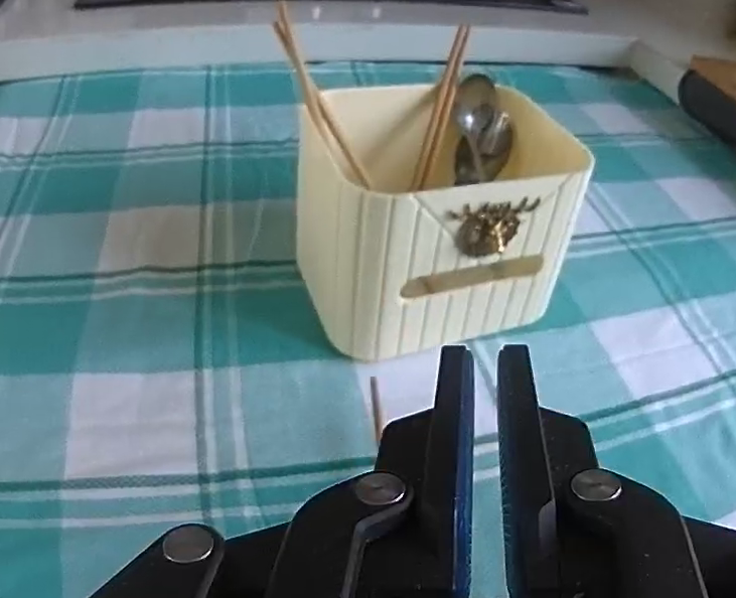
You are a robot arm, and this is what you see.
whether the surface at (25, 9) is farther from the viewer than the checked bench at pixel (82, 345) yes
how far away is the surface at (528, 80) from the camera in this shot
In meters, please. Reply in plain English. From where the picture was taken, the surface at (528, 80) is about 0.733 meters away.
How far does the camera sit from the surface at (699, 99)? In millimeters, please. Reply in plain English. Seen from the camera, the surface at (699, 99) lies at a depth of 678 millimeters.
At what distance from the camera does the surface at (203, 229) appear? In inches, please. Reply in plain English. Along the camera's viewing axis, the surface at (203, 229) is 18.7 inches out.
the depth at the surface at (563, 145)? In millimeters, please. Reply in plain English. The surface at (563, 145) lies at roughly 378 millimeters from the camera.
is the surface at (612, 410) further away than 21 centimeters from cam yes
